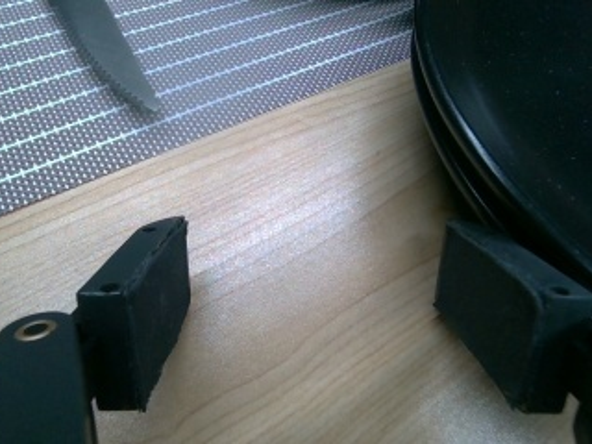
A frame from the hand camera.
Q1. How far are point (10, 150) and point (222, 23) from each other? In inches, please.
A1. 4

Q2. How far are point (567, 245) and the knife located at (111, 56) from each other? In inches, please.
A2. 6

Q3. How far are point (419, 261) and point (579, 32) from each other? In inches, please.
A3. 4

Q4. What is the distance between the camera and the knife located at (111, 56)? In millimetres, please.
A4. 143

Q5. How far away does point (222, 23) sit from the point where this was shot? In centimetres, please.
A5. 16

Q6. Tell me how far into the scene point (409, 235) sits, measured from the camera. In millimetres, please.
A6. 121

